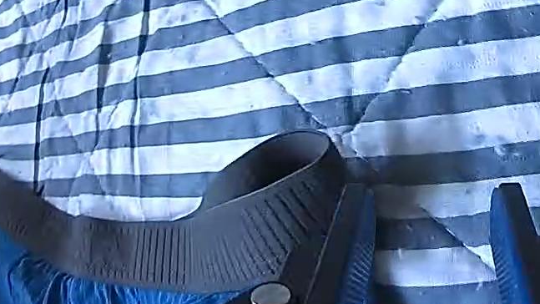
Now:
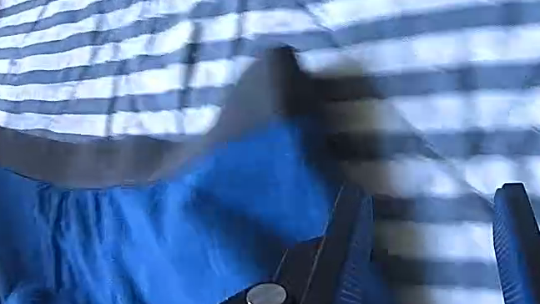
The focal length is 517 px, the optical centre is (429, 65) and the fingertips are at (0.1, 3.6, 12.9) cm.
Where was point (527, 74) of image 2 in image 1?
[399, 42]
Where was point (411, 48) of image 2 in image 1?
[292, 27]
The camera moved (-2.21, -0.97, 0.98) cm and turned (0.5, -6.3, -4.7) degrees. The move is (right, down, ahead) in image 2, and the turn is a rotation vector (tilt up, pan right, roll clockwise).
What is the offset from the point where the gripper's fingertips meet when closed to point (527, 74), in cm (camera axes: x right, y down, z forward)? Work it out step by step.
Match in image 1: (399, 42)
Lens distortion: small
Corrected for the turn = (399, 42) rotated by (-0.5, 6.3, 4.7) degrees = (458, 46)
Parallax in x = 458 − 527 = -69 px
Pixels from centre = 458 − 429 = 29 px
Depth = (focal length × move right − pixels from centre × move ahead) / parallax = (517 × (-2.21) − 29 × 0.98) / (-69) = (-1142.57 − 28.42) / (-69) = -1170.99 / (-69) = 17.0 cm
Right of the camera = (x − centre x) × depth / focal length = (527 − 429) × 17.0 / 517 = 3.2 cm
Down from the camera = (y − centre y) × depth / focal length = (74 − 65) × 17.0 / 517 = 0.3 cm
From the fingertips = (right, down, depth) − fingertips = (3.2, 0.3, 17.0) − (0.1, 3.6, 12.9) = (3.1, -3.3, 4.1) cm
Would closing now pinch that exact spot? no
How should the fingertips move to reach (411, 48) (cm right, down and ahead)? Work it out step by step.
Match in image 1: (292, 27)
Lens distortion: small
Corrected for the turn = (292, 27) rotated by (-0.5, 6.3, 4.7) degrees = (355, 24)
Parallax in x = 355 − 411 = -56 px
Pixels from centre = 355 − 429 = -74 px
Depth = (focal length × move right − pixels from centre × move ahead) / parallax = (517 × (-2.21) − (-74) × 0.98) / (-56) = (-1142.57 − (-72.52)) / (-56) = -1070.05 / (-56) = 19.1 cm
Right of the camera = (x − centre x) × depth / focal length = (411 − 429) × 19.1 / 517 = -0.7 cm
Down from the camera = (y − centre y) × depth / focal length = (48 − 65) × 19.1 / 517 = -0.6 cm
From the fingertips = (right, down, depth) − fingertips = (-0.7, -0.6, 19.1) − (0.1, 3.6, 12.9) = (-0.8, -4.2, 6.2) cm
Would closing now pinch that exact spot? no
